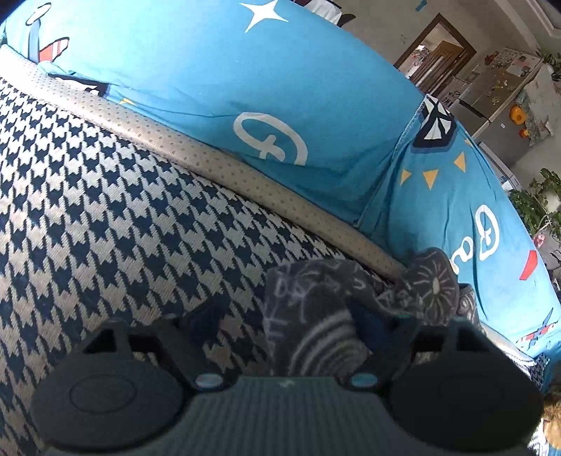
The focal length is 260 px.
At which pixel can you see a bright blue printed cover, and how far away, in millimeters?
[245,81], 205 millimeters

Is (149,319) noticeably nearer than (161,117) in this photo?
Yes

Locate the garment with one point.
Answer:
(315, 309)

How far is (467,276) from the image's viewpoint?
0.311m

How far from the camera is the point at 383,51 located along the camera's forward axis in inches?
111.74

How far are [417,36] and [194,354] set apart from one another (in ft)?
14.311

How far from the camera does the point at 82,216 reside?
14.1 cm

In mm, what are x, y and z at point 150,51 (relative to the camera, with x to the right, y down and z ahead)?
(-136, -191, 182)

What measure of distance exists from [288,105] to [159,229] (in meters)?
0.155

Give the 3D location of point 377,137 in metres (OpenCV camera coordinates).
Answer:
(0.087, -0.100, 0.225)

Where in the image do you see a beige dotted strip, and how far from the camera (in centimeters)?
[245,175], 23.2 centimeters

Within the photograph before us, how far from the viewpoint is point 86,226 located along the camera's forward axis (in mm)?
139

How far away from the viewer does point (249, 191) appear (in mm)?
232

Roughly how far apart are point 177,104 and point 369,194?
213 mm

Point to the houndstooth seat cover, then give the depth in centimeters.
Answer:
[122, 218], 15.8 centimeters

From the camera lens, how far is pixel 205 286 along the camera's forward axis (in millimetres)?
166

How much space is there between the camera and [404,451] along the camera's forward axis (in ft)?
0.114

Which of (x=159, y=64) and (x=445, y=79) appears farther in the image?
(x=445, y=79)

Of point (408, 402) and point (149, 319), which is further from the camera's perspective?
point (149, 319)

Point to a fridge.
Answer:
(497, 105)

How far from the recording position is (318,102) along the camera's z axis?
0.214 meters

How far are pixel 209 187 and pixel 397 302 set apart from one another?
19.4 centimetres
